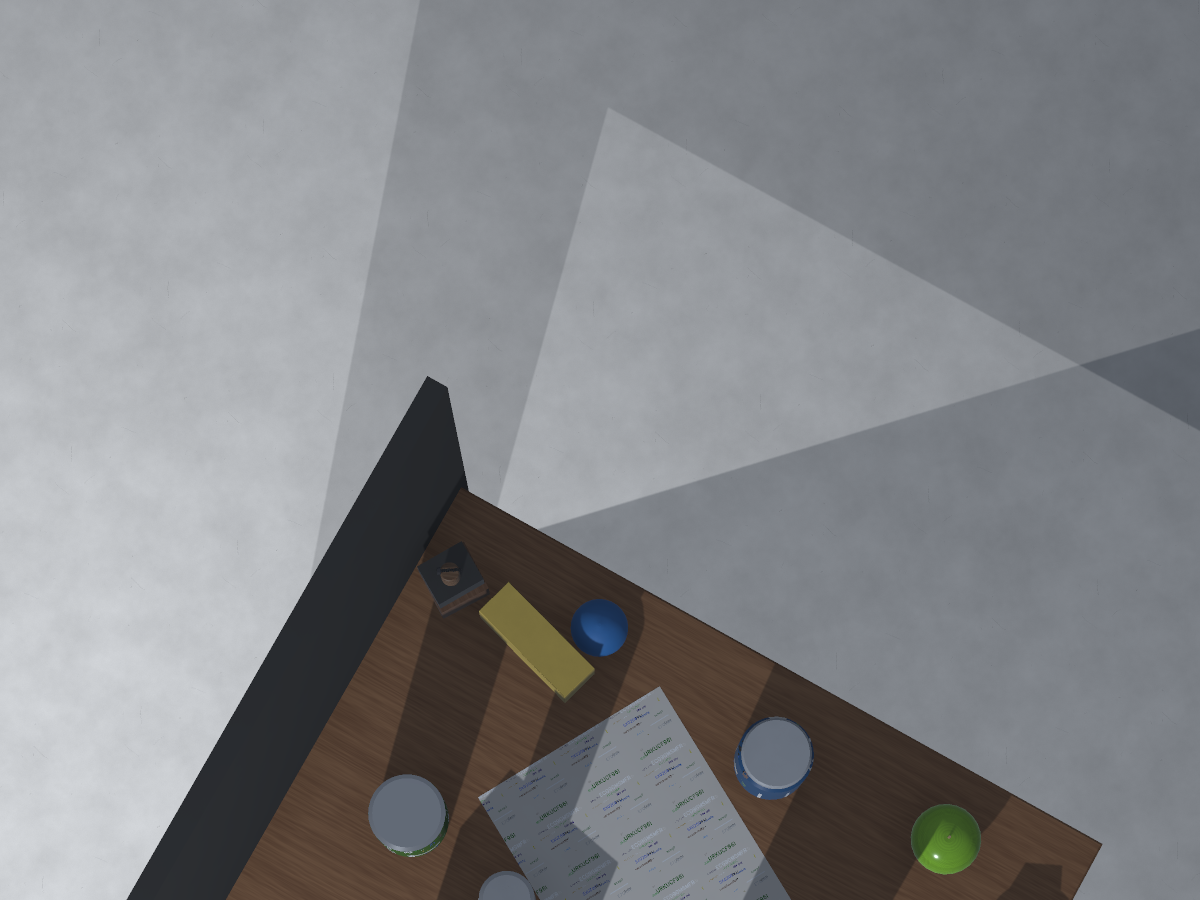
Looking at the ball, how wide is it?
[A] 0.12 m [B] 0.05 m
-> [B] 0.05 m
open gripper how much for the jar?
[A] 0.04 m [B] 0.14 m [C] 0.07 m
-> [C] 0.07 m
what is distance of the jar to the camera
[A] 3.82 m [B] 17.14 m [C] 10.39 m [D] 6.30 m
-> [A] 3.82 m
